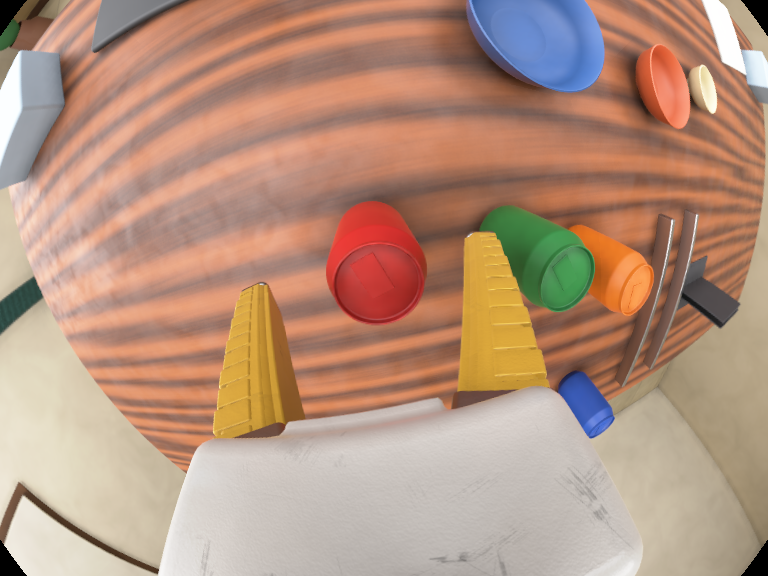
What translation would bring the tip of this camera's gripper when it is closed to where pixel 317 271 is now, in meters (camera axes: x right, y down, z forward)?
(-0.054, -0.009, 0.090)

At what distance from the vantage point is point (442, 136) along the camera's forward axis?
209mm

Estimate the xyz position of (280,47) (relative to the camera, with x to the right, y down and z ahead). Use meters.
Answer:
(-0.088, -0.203, 0.160)

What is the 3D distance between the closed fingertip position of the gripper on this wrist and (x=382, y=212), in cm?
4.6

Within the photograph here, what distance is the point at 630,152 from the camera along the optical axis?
21.2 centimetres

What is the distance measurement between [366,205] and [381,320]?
93mm

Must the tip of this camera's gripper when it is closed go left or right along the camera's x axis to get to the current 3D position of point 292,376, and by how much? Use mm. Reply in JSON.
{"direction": "left", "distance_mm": 30}

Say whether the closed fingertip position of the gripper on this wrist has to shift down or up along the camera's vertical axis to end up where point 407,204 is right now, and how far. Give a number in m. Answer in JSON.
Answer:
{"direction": "up", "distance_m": 0.066}

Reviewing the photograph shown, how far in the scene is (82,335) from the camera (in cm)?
26.9

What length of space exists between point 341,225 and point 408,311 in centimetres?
7.7

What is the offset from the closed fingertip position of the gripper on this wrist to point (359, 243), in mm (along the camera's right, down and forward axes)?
(-3, -16, -28)

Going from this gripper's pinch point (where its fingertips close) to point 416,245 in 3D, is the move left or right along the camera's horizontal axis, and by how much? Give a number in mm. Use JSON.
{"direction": "right", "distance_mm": 28}

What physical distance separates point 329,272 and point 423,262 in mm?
53

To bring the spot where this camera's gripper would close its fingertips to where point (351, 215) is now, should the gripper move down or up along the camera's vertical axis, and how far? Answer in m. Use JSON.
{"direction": "up", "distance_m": 0.044}

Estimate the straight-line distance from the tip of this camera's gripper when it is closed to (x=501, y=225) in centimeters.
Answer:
11.9

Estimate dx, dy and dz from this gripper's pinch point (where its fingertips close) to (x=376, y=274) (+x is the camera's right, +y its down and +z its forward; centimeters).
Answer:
(0.6, 0.0, -2.2)

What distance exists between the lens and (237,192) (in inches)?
8.50

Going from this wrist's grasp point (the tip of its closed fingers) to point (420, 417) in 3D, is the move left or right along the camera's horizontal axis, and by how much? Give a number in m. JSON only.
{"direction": "right", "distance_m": 0.017}

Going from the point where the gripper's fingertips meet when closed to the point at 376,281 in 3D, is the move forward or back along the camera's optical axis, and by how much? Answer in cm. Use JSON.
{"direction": "back", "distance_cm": 2.0}

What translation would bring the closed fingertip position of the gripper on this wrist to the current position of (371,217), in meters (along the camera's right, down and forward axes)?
(0.002, -0.036, -0.004)
